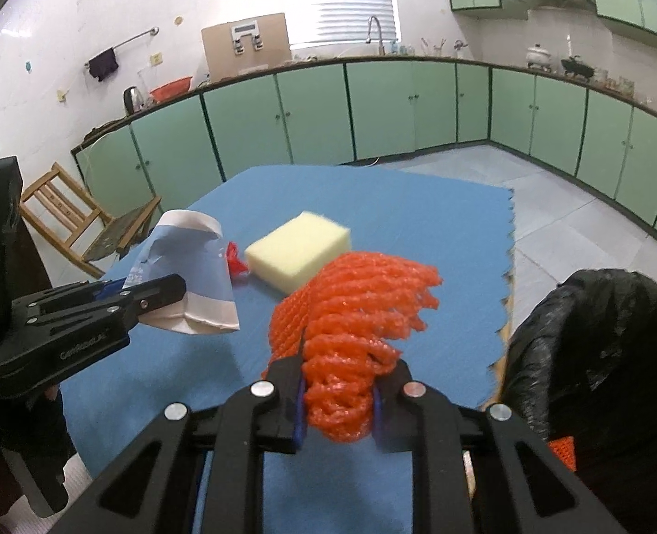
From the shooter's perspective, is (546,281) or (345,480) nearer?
(345,480)

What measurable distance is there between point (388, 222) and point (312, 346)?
288 mm

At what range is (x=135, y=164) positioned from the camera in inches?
49.51

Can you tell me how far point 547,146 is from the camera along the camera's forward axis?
1.469 meters

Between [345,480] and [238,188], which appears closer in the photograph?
[345,480]

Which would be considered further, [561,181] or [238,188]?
[561,181]

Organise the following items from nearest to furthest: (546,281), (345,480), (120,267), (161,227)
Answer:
1. (345,480)
2. (161,227)
3. (120,267)
4. (546,281)

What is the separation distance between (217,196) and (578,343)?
602 mm

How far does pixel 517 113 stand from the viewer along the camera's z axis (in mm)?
1591

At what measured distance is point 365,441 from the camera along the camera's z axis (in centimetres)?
15.8

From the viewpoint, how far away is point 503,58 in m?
1.750

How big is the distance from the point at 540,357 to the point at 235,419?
19.5 cm

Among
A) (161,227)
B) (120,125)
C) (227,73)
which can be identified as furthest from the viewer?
(227,73)

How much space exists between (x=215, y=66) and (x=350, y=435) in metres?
1.886

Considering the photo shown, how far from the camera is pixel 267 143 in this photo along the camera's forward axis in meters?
1.527

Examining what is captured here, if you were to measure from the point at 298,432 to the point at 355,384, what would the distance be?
22 mm

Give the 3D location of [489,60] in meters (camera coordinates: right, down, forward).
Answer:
(1.570, -2.063, 1.923)

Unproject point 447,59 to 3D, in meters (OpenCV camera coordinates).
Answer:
(0.834, -1.484, 1.494)

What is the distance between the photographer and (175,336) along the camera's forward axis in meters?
0.253

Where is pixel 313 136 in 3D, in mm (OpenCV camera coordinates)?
(-93, -790, 1592)

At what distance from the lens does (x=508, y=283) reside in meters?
0.236

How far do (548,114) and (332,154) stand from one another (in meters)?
1.599

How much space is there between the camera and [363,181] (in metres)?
0.455
